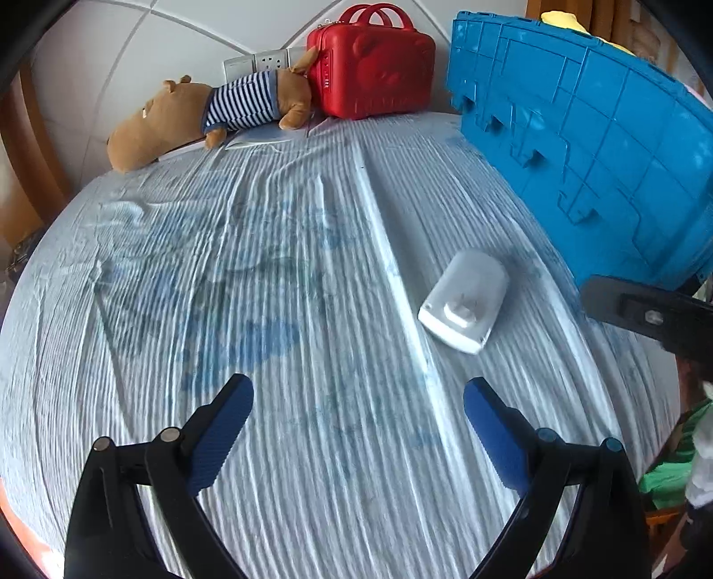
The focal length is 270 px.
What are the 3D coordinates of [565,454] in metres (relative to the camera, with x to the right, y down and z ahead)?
(0.064, 0.047, 0.055)

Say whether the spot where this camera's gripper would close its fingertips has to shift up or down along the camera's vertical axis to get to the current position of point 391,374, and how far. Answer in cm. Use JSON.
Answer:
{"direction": "down", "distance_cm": 2.7}

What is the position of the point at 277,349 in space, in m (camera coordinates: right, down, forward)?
(-0.069, 0.043, 0.232)

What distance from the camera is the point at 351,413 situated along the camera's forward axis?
0.670 feet

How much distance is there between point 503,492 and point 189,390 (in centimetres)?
29.0

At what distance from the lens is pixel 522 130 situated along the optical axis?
266 mm

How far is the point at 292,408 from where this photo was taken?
0.205m

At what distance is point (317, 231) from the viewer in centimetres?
31.2

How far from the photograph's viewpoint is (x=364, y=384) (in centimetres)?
21.8

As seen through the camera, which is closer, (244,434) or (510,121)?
(244,434)

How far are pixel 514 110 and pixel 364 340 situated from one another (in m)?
0.372

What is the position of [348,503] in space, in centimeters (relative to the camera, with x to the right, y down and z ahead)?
(-0.6, 15.2, 16.4)

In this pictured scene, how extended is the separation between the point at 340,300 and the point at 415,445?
0.485 ft

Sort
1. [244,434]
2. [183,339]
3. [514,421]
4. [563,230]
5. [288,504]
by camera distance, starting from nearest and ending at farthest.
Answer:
[514,421], [288,504], [244,434], [183,339], [563,230]

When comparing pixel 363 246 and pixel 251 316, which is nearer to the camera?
pixel 251 316

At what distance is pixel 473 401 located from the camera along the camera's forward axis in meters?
0.100

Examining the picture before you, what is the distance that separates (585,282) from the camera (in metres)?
0.257

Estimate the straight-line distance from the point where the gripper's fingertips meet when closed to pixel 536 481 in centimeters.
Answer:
9.6

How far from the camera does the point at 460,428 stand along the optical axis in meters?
0.197

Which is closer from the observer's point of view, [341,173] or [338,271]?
[338,271]

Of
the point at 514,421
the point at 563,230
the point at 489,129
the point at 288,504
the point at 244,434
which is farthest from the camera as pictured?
the point at 489,129

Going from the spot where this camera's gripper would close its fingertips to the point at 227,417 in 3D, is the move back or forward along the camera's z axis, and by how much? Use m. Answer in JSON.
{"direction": "back", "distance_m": 0.048}

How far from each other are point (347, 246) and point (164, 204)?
0.327 meters

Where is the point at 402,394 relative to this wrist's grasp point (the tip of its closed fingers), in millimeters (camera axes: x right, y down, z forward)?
(38, 42, 83)

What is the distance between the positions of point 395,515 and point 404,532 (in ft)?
0.056

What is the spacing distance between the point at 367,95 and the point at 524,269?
46.2cm

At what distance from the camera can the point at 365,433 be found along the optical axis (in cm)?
19.6
